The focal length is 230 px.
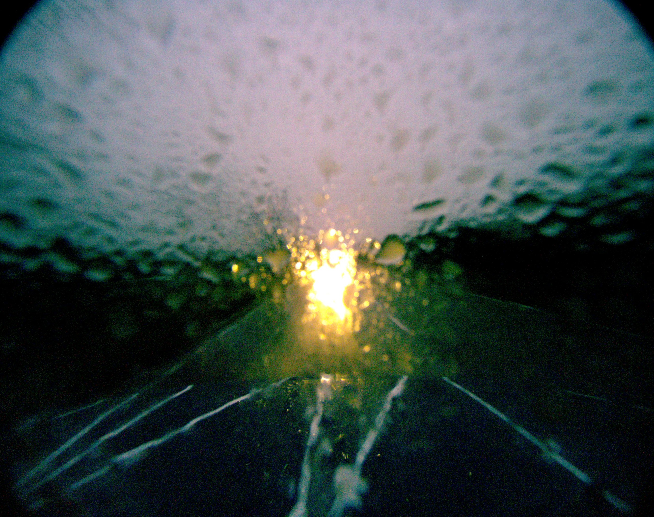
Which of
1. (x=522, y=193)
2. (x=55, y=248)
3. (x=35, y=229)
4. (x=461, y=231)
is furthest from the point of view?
(x=461, y=231)

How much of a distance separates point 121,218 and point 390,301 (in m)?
10.1

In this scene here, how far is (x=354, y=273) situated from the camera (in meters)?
24.2

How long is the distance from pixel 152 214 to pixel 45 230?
6.29 metres

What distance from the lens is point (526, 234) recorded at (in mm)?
12253

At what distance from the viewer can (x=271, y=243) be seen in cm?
2555

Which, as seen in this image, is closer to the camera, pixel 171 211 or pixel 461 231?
pixel 171 211

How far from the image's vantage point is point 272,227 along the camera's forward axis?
77.4 feet

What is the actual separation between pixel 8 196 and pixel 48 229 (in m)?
1.18

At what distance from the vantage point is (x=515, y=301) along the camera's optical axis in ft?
25.7

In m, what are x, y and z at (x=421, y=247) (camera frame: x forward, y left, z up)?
(25.98, -10.59, 1.51)

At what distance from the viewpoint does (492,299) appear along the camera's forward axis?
8.38m

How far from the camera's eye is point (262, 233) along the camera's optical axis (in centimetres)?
2491

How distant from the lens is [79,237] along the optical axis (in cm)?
626

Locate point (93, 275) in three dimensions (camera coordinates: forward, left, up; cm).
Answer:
(707, 723, -45)

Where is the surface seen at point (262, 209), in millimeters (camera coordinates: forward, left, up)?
(23057, 6644, 5148)

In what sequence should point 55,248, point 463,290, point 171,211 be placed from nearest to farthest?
1. point 55,248
2. point 463,290
3. point 171,211

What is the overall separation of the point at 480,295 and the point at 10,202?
15127 mm

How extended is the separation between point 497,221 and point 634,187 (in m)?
6.29

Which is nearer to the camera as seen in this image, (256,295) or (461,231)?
(256,295)

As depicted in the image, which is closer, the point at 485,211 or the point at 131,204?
the point at 131,204

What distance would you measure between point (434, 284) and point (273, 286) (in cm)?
943

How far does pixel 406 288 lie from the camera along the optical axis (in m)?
11.8
